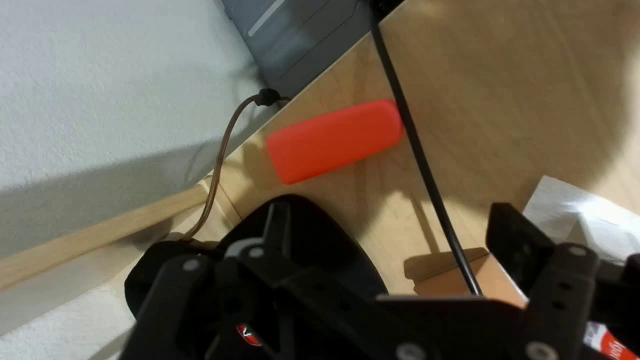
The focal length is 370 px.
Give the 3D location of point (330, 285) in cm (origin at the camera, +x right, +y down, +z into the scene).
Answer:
(0.2, 2.6, 9.3)

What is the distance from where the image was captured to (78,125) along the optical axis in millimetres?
567

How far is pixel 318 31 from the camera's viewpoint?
87.4cm

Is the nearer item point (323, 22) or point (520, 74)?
point (520, 74)

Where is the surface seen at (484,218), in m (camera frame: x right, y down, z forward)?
(0.118, 0.027, 0.266)

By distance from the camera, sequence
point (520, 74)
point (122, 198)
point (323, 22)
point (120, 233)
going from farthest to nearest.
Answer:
point (323, 22), point (122, 198), point (120, 233), point (520, 74)

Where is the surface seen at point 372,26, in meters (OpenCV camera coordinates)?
(0.036, -0.110, 0.262)

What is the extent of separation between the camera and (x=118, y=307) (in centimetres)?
48.3

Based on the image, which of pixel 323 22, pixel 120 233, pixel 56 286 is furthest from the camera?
pixel 323 22

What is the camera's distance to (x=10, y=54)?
20.95 inches

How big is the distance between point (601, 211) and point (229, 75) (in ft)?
2.755

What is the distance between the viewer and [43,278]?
25.4 centimetres

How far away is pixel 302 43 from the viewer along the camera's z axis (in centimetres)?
90.5

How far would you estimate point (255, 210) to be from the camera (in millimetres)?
350

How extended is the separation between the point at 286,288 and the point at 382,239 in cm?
22.6

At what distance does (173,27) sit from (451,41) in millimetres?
753

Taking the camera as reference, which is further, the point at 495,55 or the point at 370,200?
the point at 370,200

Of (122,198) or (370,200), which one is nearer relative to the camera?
(370,200)

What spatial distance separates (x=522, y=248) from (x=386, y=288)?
19.7cm

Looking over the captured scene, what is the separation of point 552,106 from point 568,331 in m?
0.197

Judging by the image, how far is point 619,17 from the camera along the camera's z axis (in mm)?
205

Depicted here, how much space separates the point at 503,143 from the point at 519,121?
0.017 m

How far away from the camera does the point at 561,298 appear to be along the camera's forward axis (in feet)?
0.290
